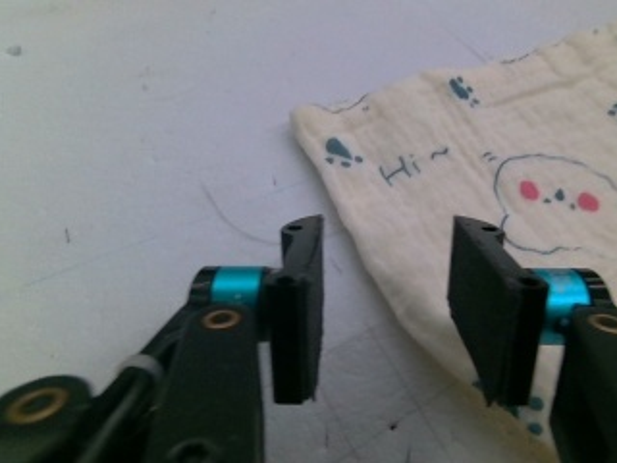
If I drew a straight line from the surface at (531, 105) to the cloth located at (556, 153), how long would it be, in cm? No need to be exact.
approx 3 centimeters
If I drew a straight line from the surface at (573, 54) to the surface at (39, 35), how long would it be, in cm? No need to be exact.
approx 25 centimeters
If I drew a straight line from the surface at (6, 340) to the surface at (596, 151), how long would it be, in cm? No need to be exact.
approx 21 centimeters
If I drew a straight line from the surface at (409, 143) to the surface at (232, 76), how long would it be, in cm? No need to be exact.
approx 8 centimeters
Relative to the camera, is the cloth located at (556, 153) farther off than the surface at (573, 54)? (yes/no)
no
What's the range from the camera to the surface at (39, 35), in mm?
189 millimeters.
